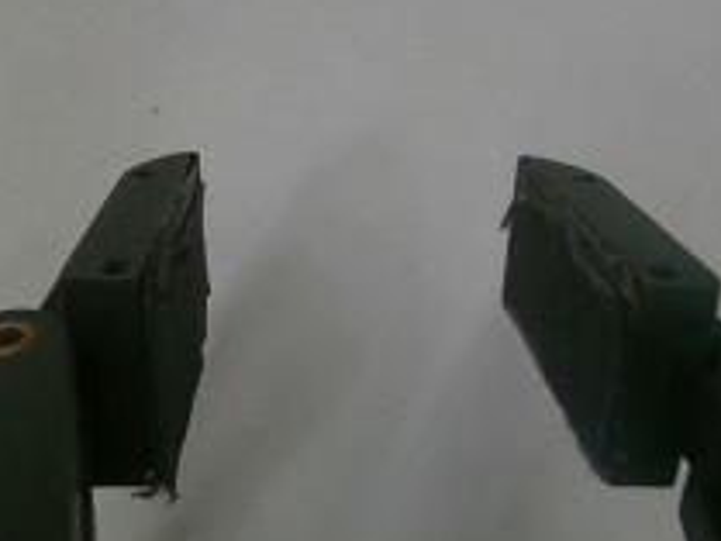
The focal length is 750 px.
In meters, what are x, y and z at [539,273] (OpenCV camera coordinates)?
(0.023, 0.000, 0.100)

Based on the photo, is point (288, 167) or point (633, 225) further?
point (288, 167)

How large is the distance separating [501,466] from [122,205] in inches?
3.25

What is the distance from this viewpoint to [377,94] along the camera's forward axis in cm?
14.5

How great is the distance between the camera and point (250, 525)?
127 millimetres

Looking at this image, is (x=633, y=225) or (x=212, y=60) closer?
(x=633, y=225)

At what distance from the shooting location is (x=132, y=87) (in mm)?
139

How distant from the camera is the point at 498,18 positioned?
0.15m

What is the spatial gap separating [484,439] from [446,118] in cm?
6.0

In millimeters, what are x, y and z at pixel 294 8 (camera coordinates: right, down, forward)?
(-13, -52, 146)

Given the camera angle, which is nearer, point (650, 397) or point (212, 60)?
point (650, 397)

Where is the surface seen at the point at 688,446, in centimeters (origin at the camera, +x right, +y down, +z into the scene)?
(3.4, 1.8, 8.1)

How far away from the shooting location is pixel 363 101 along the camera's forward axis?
0.14 m

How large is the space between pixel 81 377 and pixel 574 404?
57 millimetres

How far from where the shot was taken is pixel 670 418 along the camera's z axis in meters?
0.08

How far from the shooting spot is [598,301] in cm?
8.4

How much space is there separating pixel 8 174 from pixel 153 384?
0.250 ft

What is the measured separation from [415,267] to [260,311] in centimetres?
3.0

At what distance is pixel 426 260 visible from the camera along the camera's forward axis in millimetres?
140

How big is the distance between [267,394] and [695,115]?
10.1 cm

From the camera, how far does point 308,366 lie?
0.13m
